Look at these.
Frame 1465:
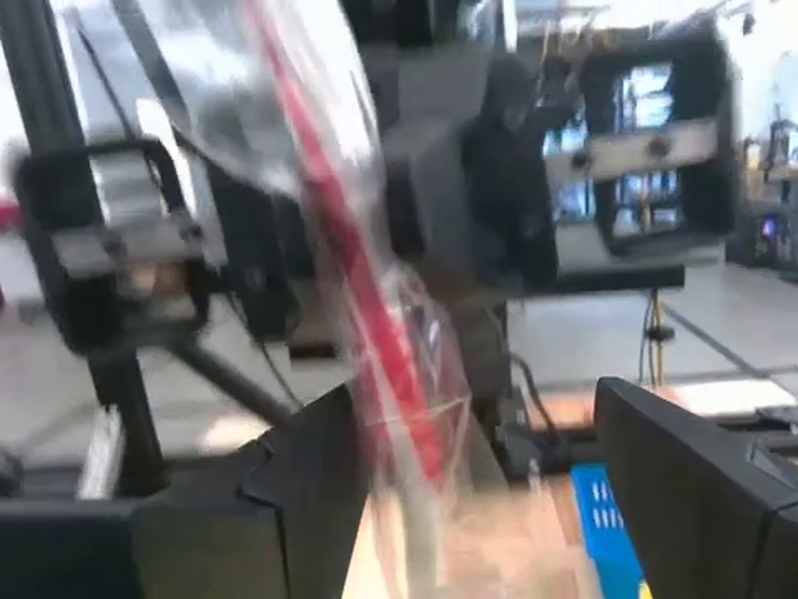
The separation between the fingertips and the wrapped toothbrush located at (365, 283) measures 2.0 in.
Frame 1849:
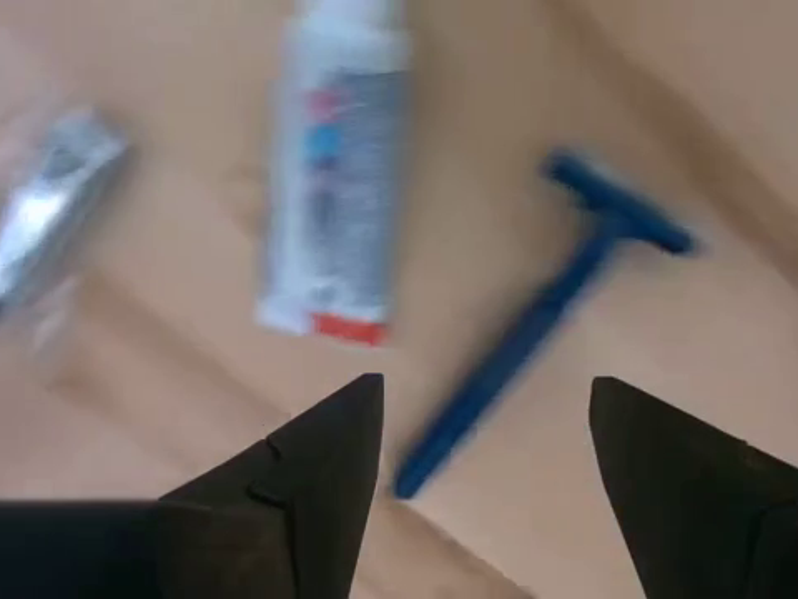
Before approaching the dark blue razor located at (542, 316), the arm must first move 0.5 in to the right and 0.2 in up.
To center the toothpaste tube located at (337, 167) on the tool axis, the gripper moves 1.4 in to the left and 1.6 in up.
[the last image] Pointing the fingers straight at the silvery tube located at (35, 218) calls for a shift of 4.7 in to the left and 1.0 in up.
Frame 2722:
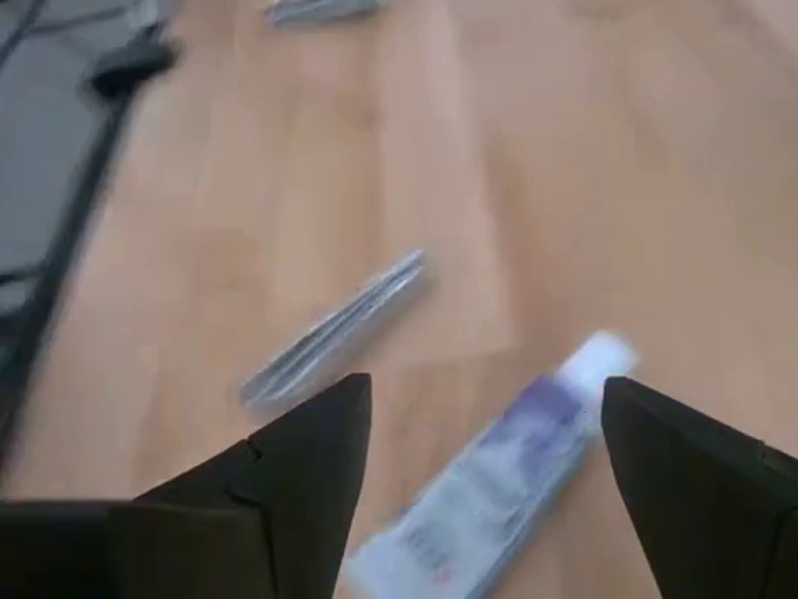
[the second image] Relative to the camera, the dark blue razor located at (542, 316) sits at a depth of 5.4 in.
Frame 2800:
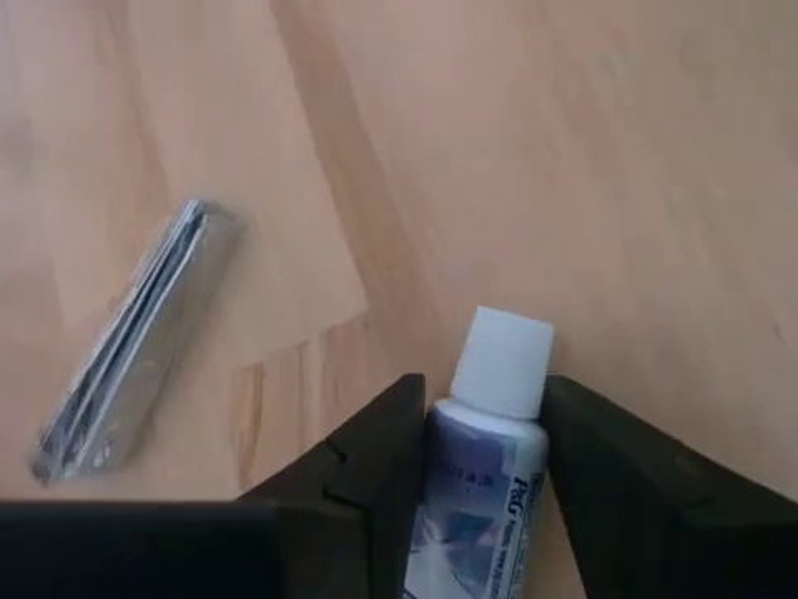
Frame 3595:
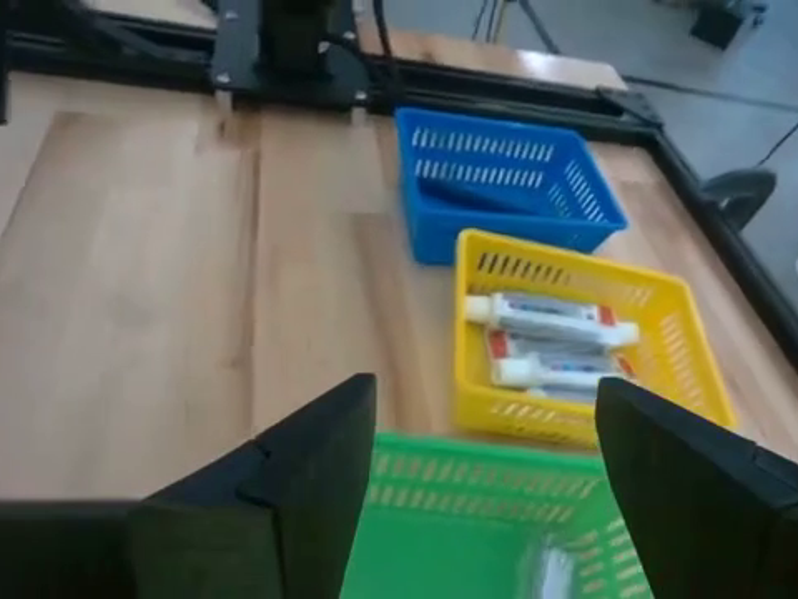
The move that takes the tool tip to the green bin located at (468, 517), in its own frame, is 0.0 in to the left, 5.4 in down and 4.6 in forward.
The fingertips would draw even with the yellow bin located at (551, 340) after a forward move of 8.4 in.
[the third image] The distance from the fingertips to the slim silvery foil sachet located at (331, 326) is 3.9 in.
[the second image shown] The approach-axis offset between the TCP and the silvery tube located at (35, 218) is 1.7 in.
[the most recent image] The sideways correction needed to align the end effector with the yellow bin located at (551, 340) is 2.1 in to the right.
